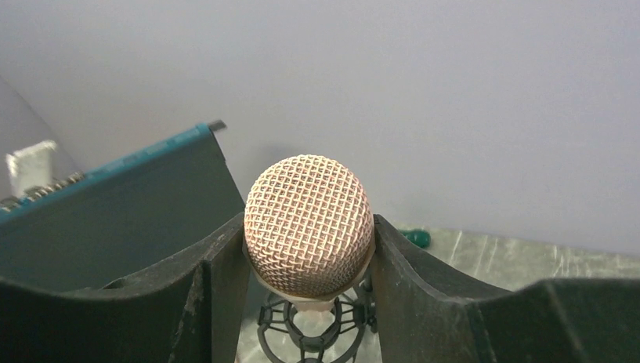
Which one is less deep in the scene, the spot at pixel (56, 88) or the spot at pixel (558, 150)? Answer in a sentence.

Of the spot at pixel (558, 150) and the spot at pixel (56, 88), the one nearer the lens is the spot at pixel (558, 150).

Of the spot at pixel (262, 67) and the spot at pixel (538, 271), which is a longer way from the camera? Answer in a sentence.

As for the spot at pixel (262, 67) and the spot at pixel (538, 271), the farther away is the spot at pixel (538, 271).

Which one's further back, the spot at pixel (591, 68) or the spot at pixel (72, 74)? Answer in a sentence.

Out of the spot at pixel (591, 68) and the spot at pixel (72, 74), the one further from the camera is the spot at pixel (72, 74).

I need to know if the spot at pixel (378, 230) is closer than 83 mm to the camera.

no

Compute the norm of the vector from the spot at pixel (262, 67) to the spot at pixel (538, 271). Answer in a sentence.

The spot at pixel (538, 271) lies at a distance from the spot at pixel (262, 67) of about 556 mm.

